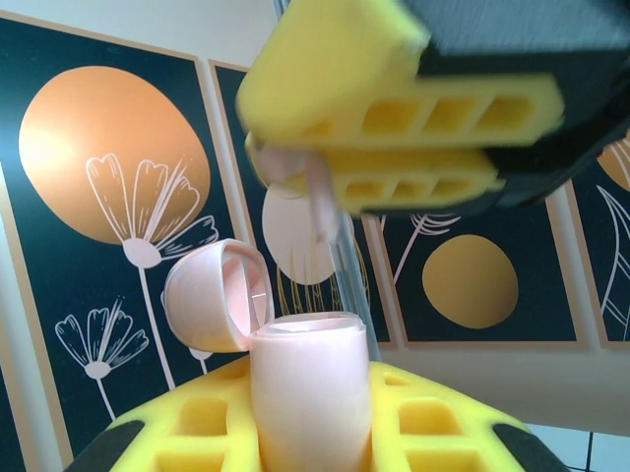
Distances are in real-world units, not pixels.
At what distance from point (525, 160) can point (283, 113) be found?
0.065m

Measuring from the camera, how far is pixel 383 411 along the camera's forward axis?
65 mm

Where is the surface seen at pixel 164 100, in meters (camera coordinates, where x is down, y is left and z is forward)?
(-0.220, 0.238, 0.621)

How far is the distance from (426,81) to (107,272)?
53.7cm

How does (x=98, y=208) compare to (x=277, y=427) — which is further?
(x=98, y=208)

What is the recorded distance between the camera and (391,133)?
8.0 centimetres

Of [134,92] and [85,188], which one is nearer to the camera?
[85,188]

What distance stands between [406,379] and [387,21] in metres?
0.067

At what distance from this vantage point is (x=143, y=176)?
57.1 centimetres

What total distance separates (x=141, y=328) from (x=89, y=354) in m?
0.070

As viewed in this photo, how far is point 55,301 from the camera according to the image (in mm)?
461

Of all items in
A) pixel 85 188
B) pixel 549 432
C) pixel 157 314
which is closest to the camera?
pixel 85 188

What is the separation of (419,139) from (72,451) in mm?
545

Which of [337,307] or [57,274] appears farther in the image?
[337,307]

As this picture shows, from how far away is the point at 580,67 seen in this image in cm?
6.5

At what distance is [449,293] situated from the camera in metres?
0.760

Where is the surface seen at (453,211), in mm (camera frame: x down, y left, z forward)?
(-8, -42, 117)

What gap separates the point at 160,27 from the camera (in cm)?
63.9

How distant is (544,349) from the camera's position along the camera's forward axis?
2.185ft

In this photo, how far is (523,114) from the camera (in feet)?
0.251

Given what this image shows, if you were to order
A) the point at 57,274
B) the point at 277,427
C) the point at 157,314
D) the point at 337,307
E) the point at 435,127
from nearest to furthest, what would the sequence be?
the point at 277,427
the point at 435,127
the point at 57,274
the point at 157,314
the point at 337,307

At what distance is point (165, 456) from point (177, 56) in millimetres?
718

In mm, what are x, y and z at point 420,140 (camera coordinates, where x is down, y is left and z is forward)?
(-21, -23, 82)
